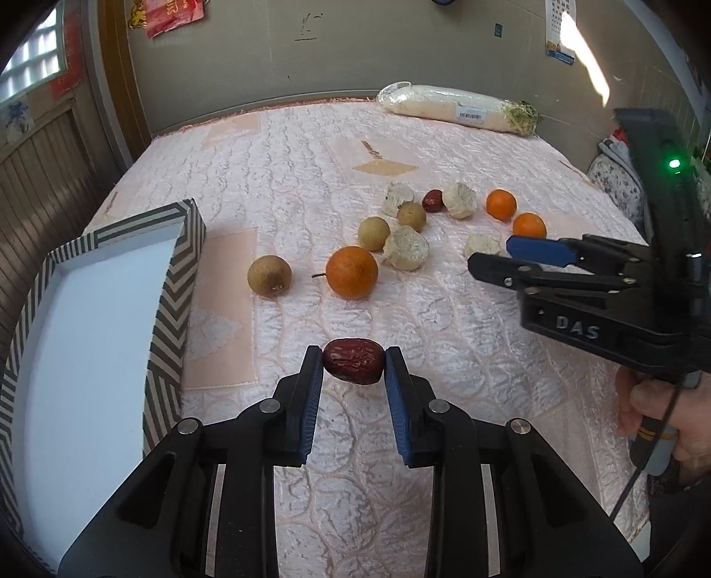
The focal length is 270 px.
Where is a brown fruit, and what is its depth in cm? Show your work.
Pixel: (356, 360)
Endpoints: (348, 381), (358, 338)
Size in the image = √((358 − 348)² + (381 − 338)²) = 44 px
Real size ≈ 2.0 cm
Depth = focal length × real size ÷ size in the image = 270 × 2.0 ÷ 44 = 12.3 cm
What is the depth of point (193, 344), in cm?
15.3
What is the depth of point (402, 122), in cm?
39.2
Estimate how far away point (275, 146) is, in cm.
32.6
